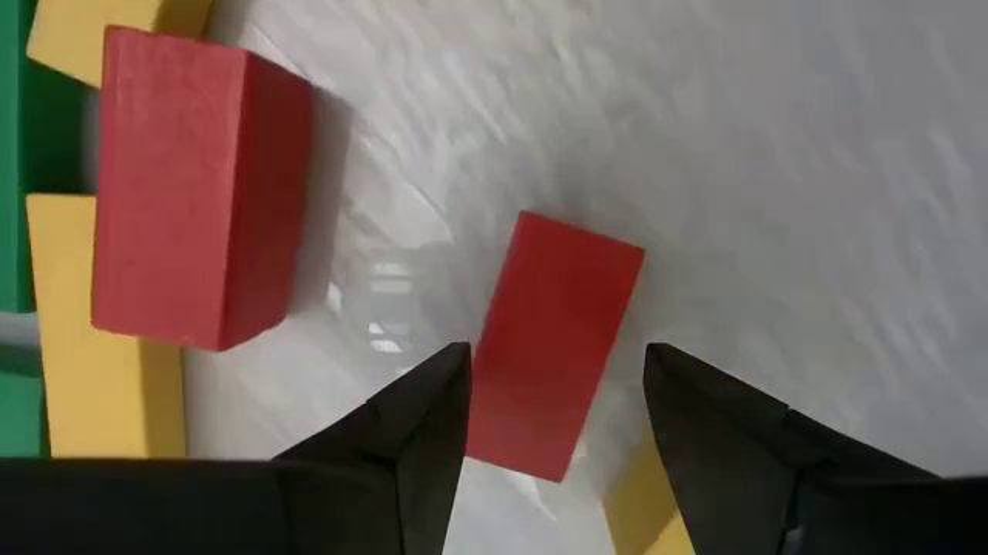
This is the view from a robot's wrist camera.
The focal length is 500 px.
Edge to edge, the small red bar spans 2.8 centimetres.
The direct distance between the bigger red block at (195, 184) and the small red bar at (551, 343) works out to 7.9 centimetres.
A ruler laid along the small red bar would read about 5.8 centimetres.
